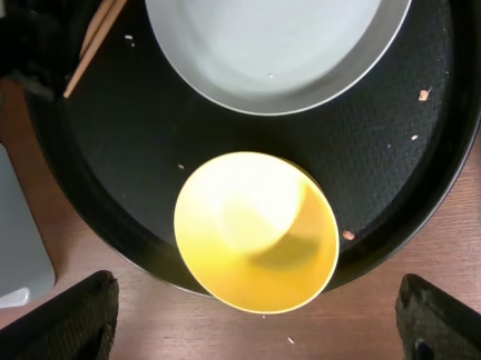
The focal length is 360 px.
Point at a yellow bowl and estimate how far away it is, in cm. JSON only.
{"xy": [254, 219], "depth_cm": 29.5}
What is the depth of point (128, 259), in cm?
33.0
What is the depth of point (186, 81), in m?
0.294
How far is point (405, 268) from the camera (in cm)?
27.3
